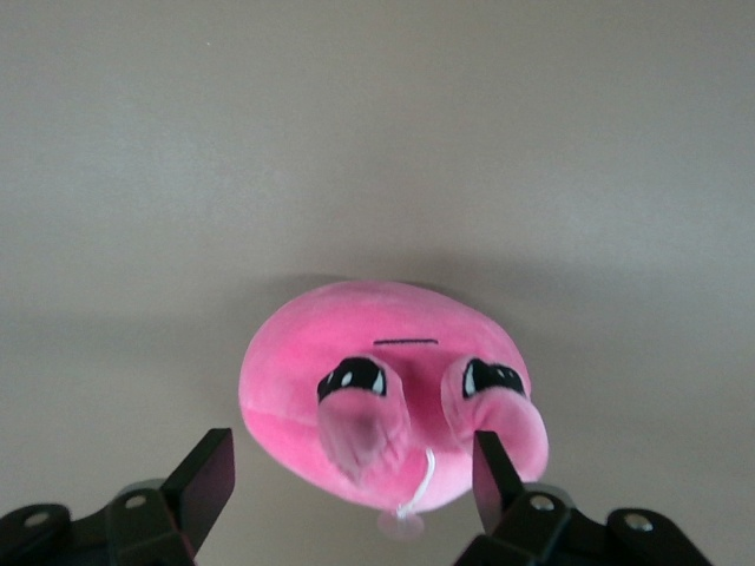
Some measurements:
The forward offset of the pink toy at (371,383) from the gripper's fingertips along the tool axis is 4.6 centimetres.
